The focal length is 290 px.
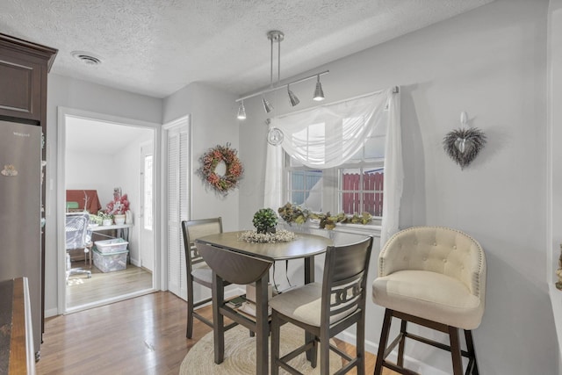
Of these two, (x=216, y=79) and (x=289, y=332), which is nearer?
(x=289, y=332)

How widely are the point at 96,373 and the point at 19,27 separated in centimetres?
263

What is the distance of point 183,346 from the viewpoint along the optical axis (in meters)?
2.52

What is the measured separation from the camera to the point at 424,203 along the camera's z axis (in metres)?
2.18

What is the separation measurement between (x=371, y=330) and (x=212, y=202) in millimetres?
2175

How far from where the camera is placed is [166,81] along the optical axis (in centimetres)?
332

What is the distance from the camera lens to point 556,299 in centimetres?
155

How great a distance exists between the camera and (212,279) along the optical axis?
2.19m

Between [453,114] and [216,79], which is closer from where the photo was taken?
[453,114]

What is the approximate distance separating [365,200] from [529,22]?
1.60 metres

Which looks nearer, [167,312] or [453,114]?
[453,114]

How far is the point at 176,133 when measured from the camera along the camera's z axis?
12.3ft

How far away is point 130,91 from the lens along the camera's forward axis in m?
3.62

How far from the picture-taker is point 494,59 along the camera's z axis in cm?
190

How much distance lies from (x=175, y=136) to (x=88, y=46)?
1405mm

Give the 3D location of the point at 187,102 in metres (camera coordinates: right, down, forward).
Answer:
(-1.11, -1.01, 3.48)

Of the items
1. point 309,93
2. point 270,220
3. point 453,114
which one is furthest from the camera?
point 309,93

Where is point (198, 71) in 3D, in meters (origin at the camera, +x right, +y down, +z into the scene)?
(-0.86, -1.21, 3.07)

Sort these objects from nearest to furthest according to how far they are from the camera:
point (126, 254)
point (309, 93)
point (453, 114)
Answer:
point (453, 114)
point (309, 93)
point (126, 254)

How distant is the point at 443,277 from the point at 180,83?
323 cm

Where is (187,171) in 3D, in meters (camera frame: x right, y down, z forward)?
(-1.11, -0.19, 3.47)

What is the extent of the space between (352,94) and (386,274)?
1576 millimetres

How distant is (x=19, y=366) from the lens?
62cm
